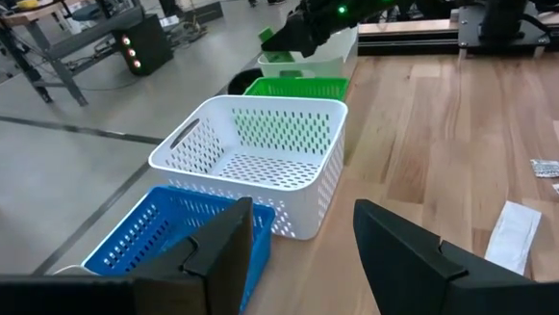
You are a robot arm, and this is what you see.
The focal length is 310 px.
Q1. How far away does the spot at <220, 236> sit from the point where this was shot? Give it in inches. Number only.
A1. 3.0

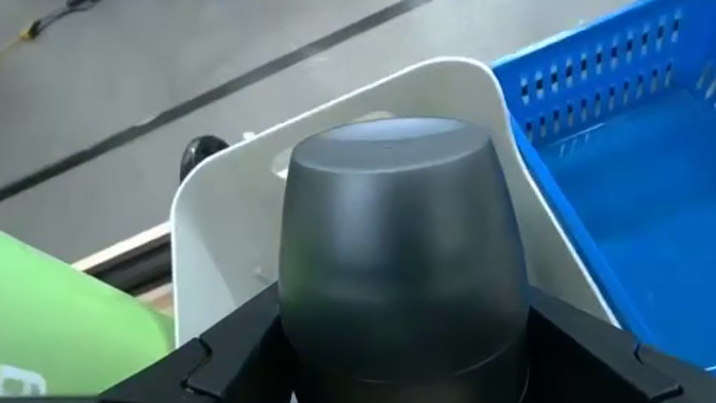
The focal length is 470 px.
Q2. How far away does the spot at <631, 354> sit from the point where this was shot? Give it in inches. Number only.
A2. 2.7

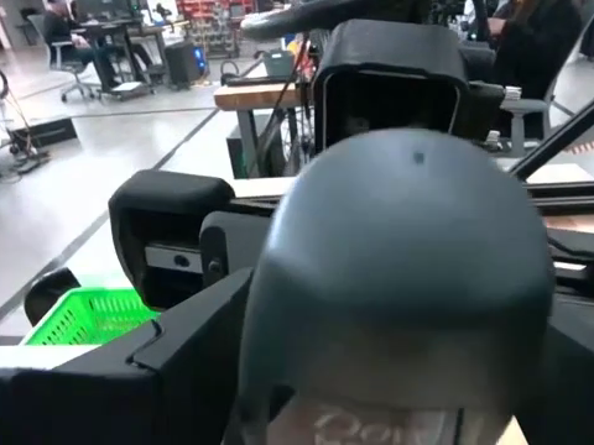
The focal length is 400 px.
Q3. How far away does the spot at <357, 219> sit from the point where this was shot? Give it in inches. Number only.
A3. 2.5

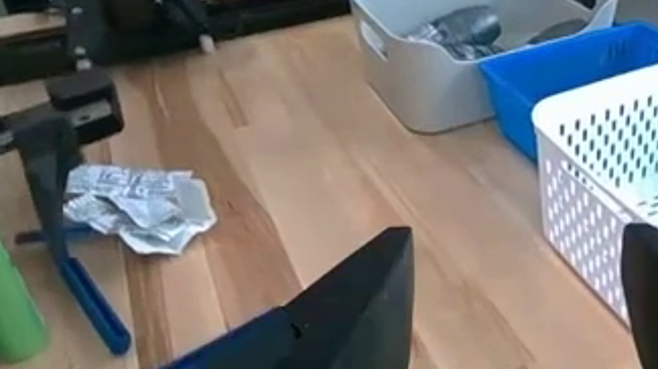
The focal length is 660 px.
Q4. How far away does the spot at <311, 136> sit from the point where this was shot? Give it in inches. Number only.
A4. 20.4

